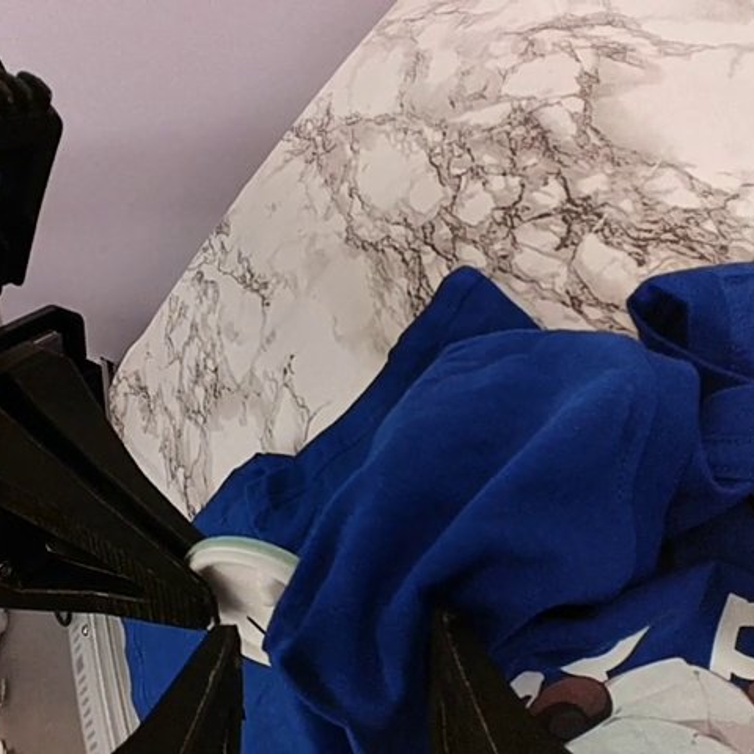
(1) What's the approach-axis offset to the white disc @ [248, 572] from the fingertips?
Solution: 19 mm.
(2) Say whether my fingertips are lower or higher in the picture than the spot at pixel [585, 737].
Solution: Higher.
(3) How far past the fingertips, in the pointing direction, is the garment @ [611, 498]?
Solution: 18 mm.
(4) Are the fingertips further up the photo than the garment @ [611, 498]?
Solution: No.
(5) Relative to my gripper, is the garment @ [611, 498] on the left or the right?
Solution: Right.
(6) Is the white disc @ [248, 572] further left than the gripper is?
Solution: Yes.
